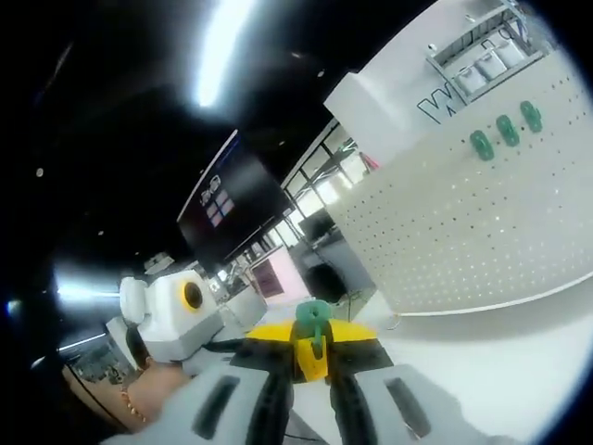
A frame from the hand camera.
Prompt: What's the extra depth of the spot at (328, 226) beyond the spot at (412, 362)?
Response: The difference in camera distance, the spot at (328, 226) minus the spot at (412, 362), is 263.4 cm.

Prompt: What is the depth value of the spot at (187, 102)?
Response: Seen from the camera, the spot at (187, 102) lies at a depth of 148.7 cm.

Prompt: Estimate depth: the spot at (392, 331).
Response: The spot at (392, 331) appears at a camera distance of 43.5 cm.

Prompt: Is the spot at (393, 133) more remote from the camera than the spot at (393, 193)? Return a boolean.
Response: True

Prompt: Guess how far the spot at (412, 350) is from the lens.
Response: From the look of it, the spot at (412, 350) is 32.5 cm from the camera.

